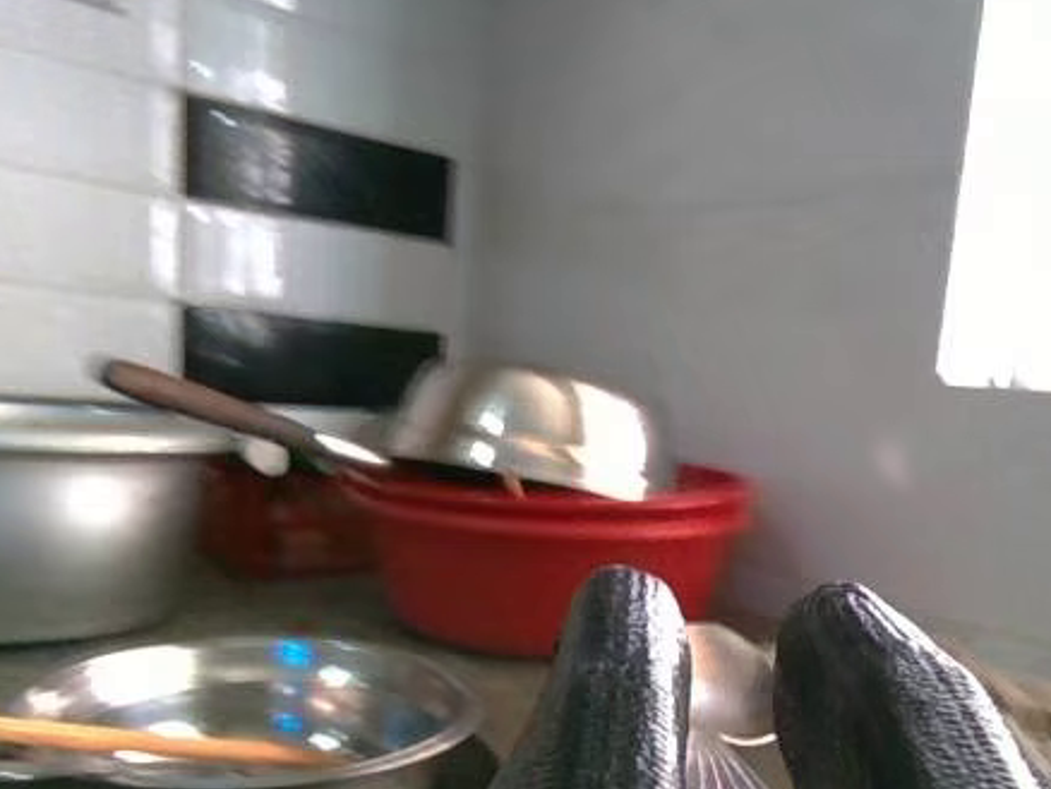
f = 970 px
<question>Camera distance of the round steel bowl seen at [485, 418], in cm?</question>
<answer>roughly 60.7 centimeters</answer>
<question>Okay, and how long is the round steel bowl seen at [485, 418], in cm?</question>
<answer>roughly 17.2 centimeters</answer>
